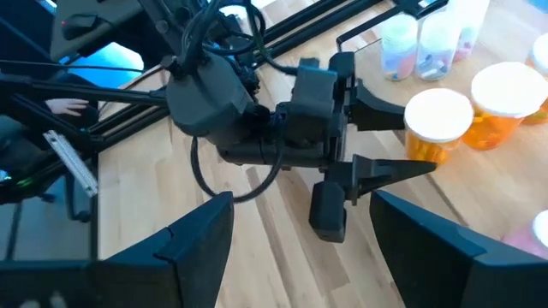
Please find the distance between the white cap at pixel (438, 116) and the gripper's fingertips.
0.158m
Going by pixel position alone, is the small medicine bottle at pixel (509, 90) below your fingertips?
no
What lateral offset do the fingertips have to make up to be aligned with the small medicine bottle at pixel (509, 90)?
right by 0.155m
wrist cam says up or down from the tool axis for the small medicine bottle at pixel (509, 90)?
up
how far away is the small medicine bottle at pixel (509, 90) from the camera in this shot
0.199m
